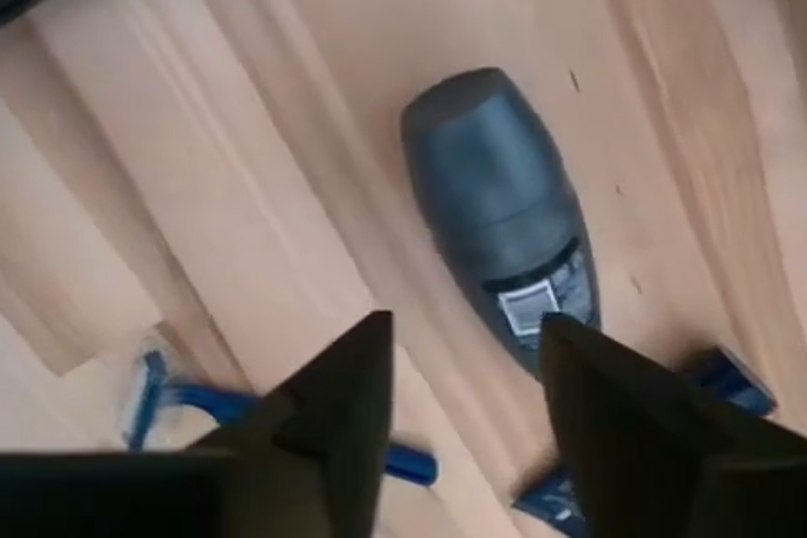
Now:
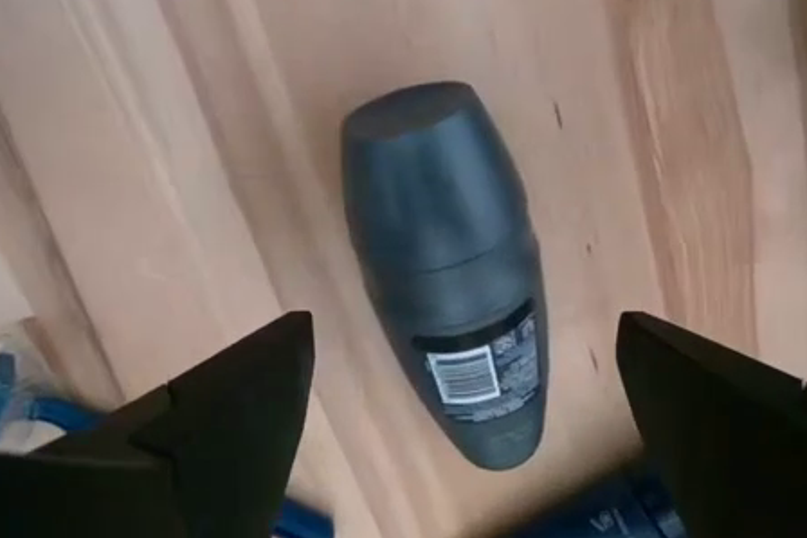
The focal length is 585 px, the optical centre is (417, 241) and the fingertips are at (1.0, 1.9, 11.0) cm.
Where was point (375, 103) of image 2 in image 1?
[424, 97]
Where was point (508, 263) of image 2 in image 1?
[553, 209]
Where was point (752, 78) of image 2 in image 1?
[737, 18]
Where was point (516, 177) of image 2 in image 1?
[549, 139]
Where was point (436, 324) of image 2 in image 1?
[500, 268]
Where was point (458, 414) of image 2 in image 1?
[529, 344]
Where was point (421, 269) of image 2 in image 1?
[481, 224]
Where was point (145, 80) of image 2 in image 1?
[229, 114]
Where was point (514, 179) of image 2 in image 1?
[548, 141]
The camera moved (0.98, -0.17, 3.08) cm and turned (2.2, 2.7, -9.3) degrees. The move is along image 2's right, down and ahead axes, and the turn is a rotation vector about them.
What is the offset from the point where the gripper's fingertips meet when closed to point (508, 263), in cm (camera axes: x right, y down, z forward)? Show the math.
Same point in image 1: (553, 209)
Lens distortion: small
Corrected for the turn = (553, 209) rotated by (-2.2, -2.7, 9.3) degrees = (526, 252)
Shift in x = 526 − 508 = 18 px
Pixels from centre = 526 − 417 = 109 px
Depth = (focal length × move right − pixels from centre × move ahead) / shift = (585 × 0.98 − 109 × 3.08) / 18 = (573.3 − 335.72) / 18 = 237.58 / 18 = 13.2 cm
Right of the camera = (x − centre x) × depth / focal length = (508 − 417) × 13.2 / 585 = 2.1 cm
Down from the camera = (y − centre y) × depth / focal length = (263 − 241) × 13.2 / 585 = 0.5 cm
From the fingertips = (right, down, depth) − fingertips = (2.1, 0.5, 13.2) − (1.0, 1.9, 11.0) = (1.1, -1.4, 2.2) cm
Would the fingertips close on that exact spot? no
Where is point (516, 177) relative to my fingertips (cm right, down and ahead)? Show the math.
Same point in image 1: (549, 139)
Lens distortion: small
Corrected for the turn = (549, 139) rotated by (-2.2, -2.7, 9.3) degrees = (532, 183)
Shift in x = 532 − 516 = 16 px
Pixels from centre = 532 − 417 = 115 px
Depth = (focal length × move right − pixels from centre × move ahead) / shift = (585 × 0.98 − 115 × 3.08) / 16 = (573.3 − 354.2) / 16 = 219.1 / 16 = 13.7 cm
Right of the camera = (x − centre x) × depth / focal length = (516 − 417) × 13.7 / 585 = 2.3 cm
Down from the camera = (y − centre y) × depth / focal length = (177 − 241) × 13.7 / 585 = -1.5 cm
From the fingertips = (right, down, depth) − fingertips = (2.3, -1.5, 13.7) − (1.0, 1.9, 11.0) = (1.3, -3.4, 2.7) cm
Would the fingertips close on that exact spot? no
